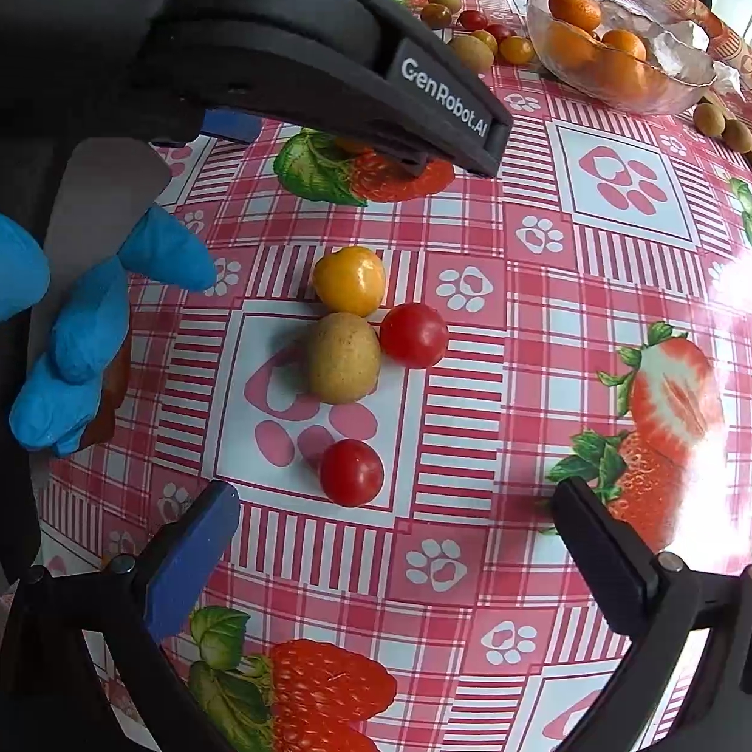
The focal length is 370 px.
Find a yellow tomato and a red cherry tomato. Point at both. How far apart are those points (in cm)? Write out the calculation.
Yellow tomato: at (350, 280), depth: about 11.2 cm
Red cherry tomato: at (413, 334), depth: about 10.8 cm
Difference in the image plane: about 2.6 cm
Depth difference = 11.2 - 10.8 = 0.4 cm
Straight-line distance = sqrt(difference in the image plane^2 + depth difference^2) = sqrt(2.6^2 + 0.4^2) = 2.6 cm
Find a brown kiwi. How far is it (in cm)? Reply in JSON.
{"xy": [342, 358], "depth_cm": 10.1}
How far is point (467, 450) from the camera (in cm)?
11.5
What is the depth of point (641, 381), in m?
0.114
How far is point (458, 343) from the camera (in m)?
0.123
